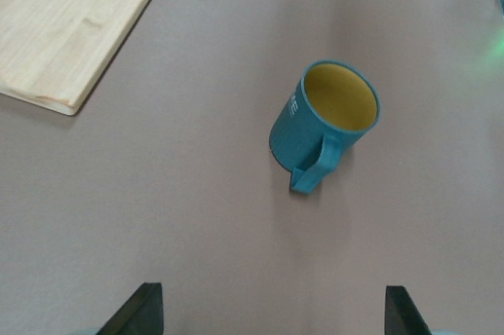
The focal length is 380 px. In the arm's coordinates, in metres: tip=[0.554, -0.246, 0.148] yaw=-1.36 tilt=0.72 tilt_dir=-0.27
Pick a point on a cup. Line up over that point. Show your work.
Cup: at (331, 108)
Spot straight below the gripper: (209, 328)
Offset right in the image ≈ 0.097 m
Offset up in the image ≈ 0.207 m
Image right, in the arm's axes = (cos(yaw), sin(yaw)) = (cos(-1.36), sin(-1.36)) = (0.209, -0.978)
Image up, in the arm's axes = (-sin(yaw), cos(yaw)) = (0.978, 0.209)
Move = offset right × image right + offset up × image up = 0.097 × (0.209, -0.978) + 0.207 × (0.978, 0.209) = (0.223, -0.052) m
Target = tip + move = (0.554, -0.246) + (0.223, -0.052) = (0.777, -0.298) m
Length of the move = √(0.223² + (-0.052)²) = 0.229 m
Lined up to begin with (within 0.02 m)? 0.229 ≥ 0.02, so no
